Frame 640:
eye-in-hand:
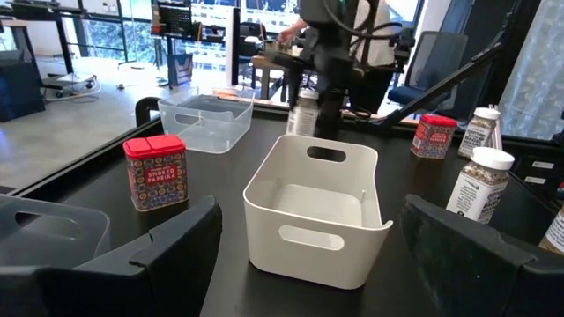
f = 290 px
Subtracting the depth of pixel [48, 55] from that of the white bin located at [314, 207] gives -3323 mm.
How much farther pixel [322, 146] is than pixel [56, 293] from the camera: 387 mm.
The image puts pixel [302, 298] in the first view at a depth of 296 mm.
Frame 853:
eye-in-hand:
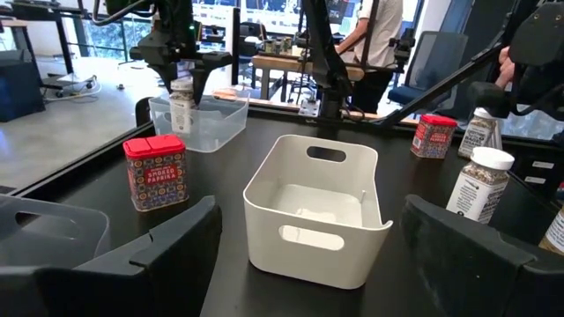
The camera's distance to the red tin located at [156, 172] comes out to 373 mm.
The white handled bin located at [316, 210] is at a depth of 430 mm.
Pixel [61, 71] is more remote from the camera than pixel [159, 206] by 3354 mm.
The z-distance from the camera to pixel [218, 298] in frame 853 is 289 mm.
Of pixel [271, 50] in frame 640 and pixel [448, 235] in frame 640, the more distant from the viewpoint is pixel [271, 50] in frame 640.
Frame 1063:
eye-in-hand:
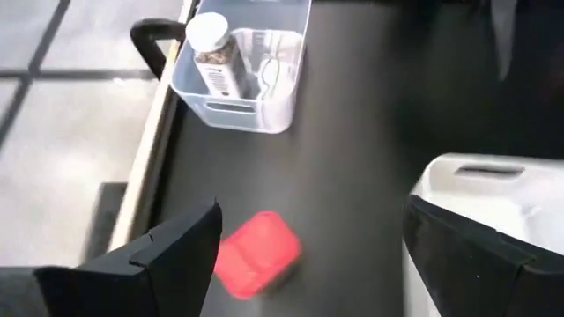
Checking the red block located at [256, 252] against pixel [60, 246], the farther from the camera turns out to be pixel [60, 246].
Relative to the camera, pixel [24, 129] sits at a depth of 1504 mm.
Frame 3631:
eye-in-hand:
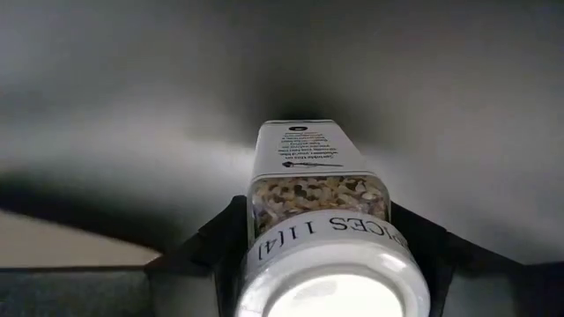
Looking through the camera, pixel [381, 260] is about 61 mm away.
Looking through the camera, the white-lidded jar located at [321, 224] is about 66 mm away.
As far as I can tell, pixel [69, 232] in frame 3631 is 191 mm from the camera.
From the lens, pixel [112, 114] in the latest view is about 174 mm away.
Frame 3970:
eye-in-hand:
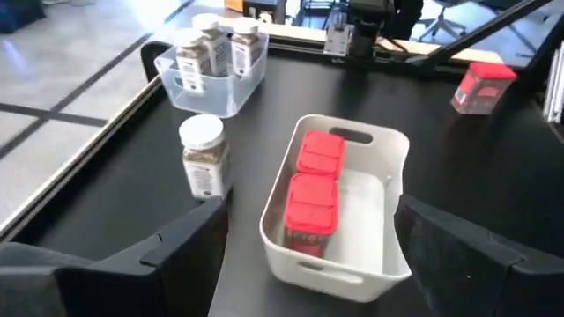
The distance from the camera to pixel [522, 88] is 613 mm.
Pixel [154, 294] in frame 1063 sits 61 mm from the camera.
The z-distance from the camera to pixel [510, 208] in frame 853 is 511 mm.
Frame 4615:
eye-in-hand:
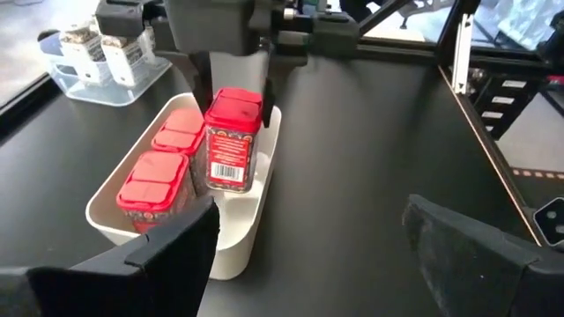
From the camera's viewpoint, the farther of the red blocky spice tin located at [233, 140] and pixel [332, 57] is pixel [332, 57].
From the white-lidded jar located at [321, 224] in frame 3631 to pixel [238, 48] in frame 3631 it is 130 mm.
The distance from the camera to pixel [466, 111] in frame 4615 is 507 mm.
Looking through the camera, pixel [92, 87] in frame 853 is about 3526 mm away.
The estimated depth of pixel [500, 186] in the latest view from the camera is 385 mm.
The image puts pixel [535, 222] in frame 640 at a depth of 480 mm.
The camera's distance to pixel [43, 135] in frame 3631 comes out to 178 mm.
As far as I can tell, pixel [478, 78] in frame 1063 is 406 mm from the camera.
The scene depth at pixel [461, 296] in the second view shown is 74 mm.
